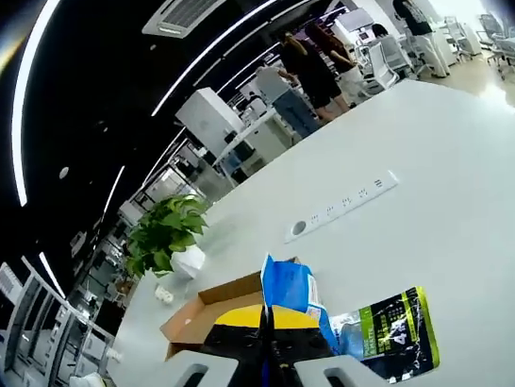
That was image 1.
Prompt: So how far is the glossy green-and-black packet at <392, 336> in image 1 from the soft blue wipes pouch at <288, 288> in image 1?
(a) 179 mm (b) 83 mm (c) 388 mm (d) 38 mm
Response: (a)

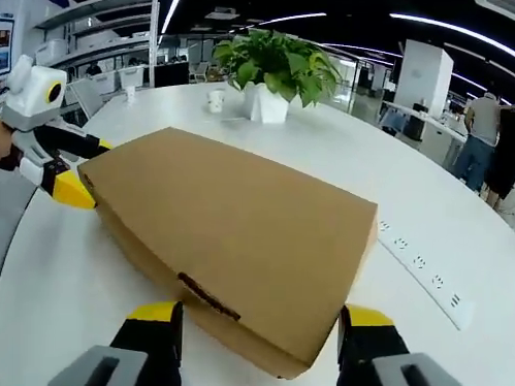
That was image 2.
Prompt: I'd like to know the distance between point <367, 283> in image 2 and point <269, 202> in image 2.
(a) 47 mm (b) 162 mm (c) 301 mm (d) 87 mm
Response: (b)

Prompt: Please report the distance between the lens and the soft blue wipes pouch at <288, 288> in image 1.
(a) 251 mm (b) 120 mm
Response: (b)

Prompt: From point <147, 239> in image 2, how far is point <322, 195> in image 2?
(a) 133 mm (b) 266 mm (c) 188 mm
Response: (a)

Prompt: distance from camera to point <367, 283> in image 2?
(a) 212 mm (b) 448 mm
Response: (a)

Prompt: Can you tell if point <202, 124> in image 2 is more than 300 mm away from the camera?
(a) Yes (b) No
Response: (a)

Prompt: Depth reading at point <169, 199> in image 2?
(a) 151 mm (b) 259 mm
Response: (a)

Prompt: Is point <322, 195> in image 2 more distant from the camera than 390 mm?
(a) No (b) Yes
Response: (a)

